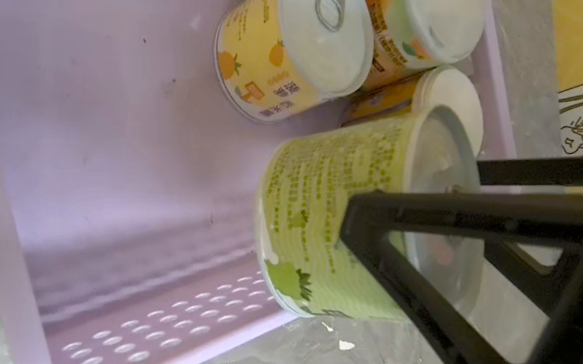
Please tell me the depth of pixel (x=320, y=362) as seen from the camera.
approximately 13 inches
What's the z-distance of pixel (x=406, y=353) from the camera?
approximately 15 inches
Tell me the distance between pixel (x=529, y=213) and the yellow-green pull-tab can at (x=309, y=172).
approximately 3 inches
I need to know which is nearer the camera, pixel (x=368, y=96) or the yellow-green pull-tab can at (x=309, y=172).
the yellow-green pull-tab can at (x=309, y=172)
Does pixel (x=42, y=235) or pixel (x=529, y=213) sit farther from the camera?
pixel (x=42, y=235)
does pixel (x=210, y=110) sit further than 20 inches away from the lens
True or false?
false
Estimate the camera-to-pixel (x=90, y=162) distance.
approximately 9 inches
